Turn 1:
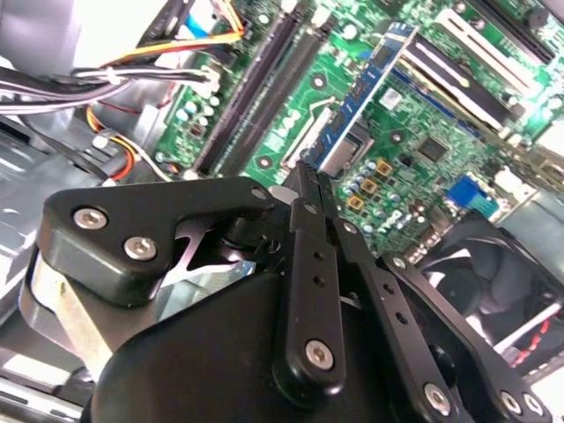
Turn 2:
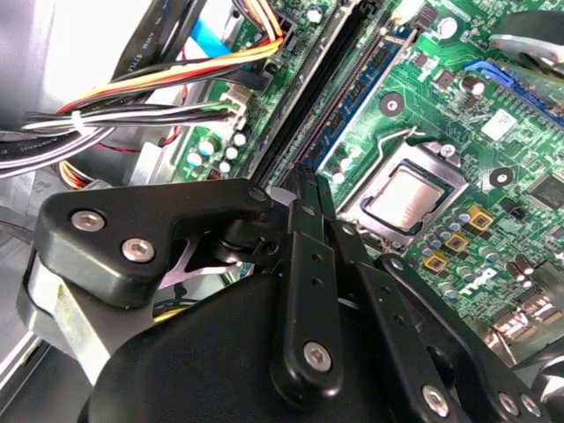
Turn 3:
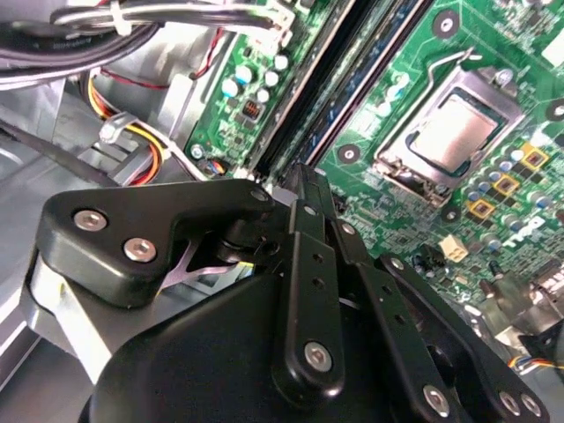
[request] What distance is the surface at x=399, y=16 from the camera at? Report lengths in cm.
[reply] 15.4 cm.
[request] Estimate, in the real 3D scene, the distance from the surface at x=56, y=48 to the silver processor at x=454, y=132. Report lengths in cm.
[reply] 17.6 cm.
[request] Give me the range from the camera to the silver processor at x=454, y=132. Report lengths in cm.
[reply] 17.8 cm.
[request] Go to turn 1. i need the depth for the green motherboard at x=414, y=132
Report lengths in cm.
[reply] 27.0 cm.
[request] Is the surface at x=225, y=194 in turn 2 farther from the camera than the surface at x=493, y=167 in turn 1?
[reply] No.
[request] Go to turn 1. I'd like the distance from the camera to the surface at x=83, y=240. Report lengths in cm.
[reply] 7.0 cm.
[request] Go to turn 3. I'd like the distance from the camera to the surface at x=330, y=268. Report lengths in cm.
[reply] 9.4 cm.
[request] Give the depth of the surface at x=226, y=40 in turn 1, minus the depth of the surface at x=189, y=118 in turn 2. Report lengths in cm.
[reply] 7.2 cm.
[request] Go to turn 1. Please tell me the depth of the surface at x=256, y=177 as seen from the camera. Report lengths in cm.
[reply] 29.3 cm.
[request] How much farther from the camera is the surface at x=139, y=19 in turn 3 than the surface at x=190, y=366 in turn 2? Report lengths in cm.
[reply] 5.6 cm.
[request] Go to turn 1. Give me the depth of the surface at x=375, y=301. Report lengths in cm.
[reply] 9.0 cm.
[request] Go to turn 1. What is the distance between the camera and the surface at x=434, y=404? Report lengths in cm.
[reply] 6.6 cm.
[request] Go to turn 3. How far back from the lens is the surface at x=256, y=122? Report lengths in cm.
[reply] 18.4 cm.
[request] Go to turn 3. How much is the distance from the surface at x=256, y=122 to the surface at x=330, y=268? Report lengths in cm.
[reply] 11.2 cm.
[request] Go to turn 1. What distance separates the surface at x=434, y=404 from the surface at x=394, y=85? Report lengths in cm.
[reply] 23.3 cm.
